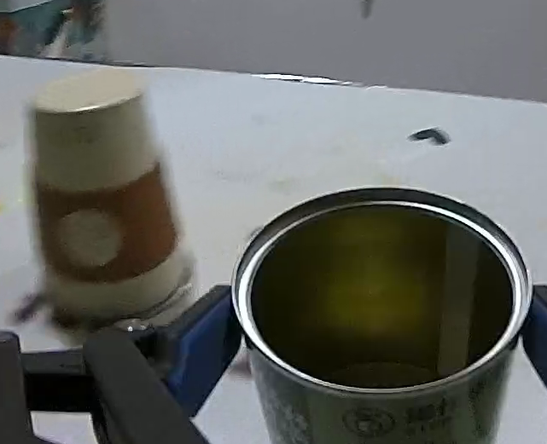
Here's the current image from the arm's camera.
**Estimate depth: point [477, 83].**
Close to 1085 millimetres.

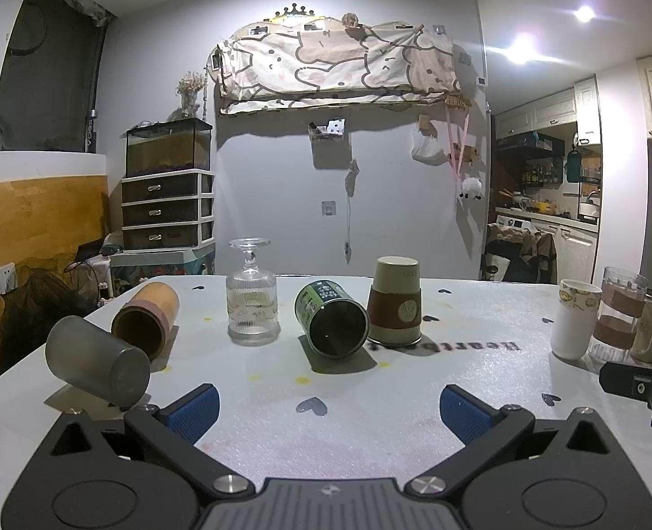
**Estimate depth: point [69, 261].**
Close to 1005 millimetres.

